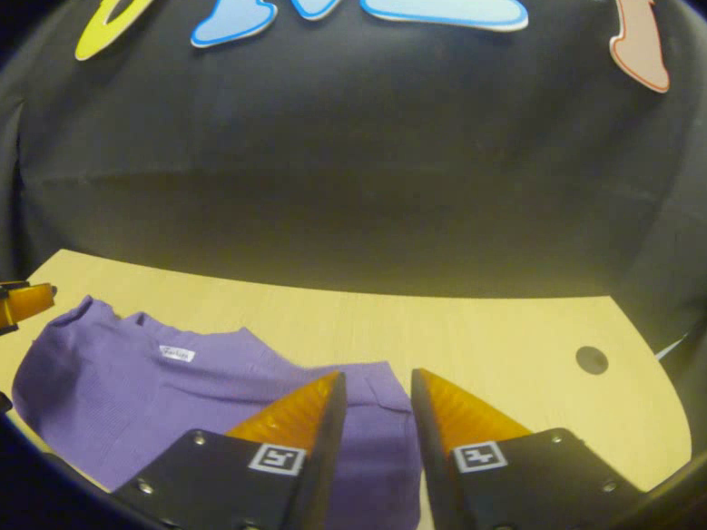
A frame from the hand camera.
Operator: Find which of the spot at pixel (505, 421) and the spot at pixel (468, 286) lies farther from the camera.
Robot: spot at pixel (468, 286)
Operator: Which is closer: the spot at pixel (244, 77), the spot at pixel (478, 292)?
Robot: spot at pixel (244, 77)
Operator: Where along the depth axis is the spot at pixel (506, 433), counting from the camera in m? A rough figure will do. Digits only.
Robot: 0.08
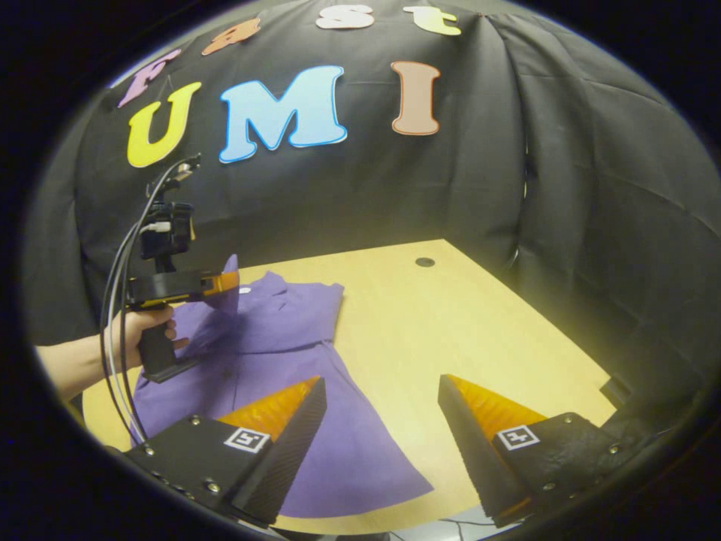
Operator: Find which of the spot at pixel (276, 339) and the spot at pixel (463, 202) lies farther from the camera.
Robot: spot at pixel (463, 202)
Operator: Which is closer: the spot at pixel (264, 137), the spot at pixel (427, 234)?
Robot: spot at pixel (264, 137)
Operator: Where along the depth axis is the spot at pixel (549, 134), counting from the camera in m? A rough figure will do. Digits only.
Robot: 0.42
